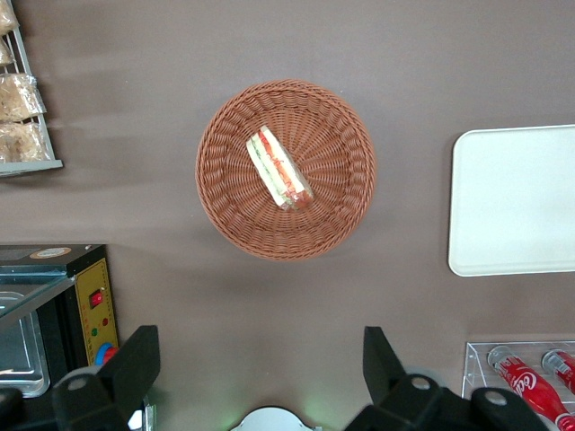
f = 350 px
Prompt: Any tray in view? (Y/N)
Response: Y

Prompt: how far away is the sandwich from the camera in this shot
I need it in cm. Just the number.
Response: 52.0

Prompt: Is point 505,395 in front of point 519,66, as seen from the camera? (Y/N)
Response: Y

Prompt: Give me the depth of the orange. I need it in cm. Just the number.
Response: no orange in this image

Prompt: Point to the basket, then give the depth in cm.
Response: 341,193, 61.0 cm

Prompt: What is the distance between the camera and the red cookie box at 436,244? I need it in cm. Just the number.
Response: no red cookie box in view

